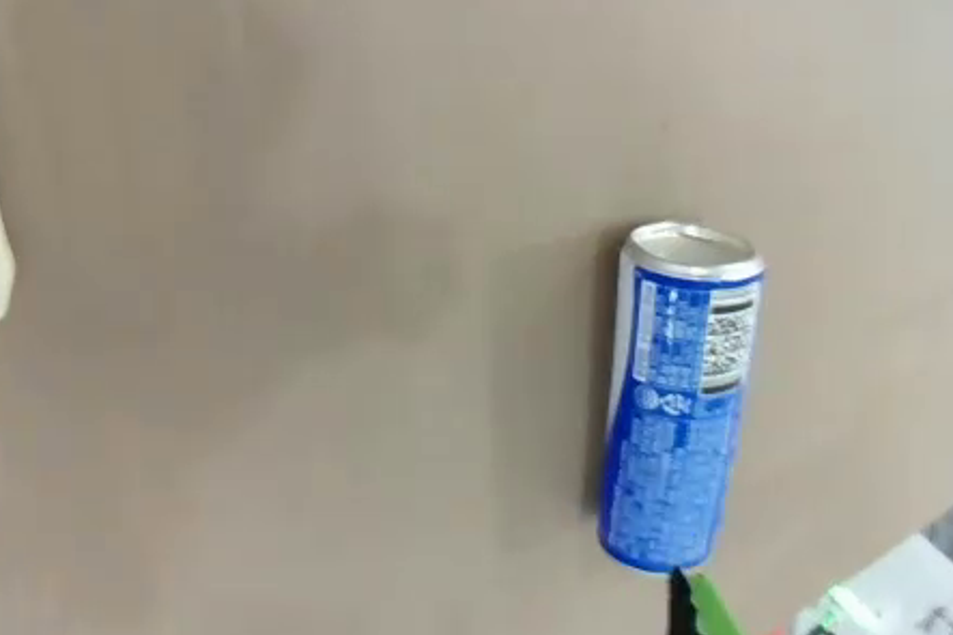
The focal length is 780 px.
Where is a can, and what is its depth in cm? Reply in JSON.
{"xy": [689, 287], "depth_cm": 24.7}
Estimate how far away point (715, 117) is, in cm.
26.8
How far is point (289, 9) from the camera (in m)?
0.196
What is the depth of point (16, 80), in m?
0.175
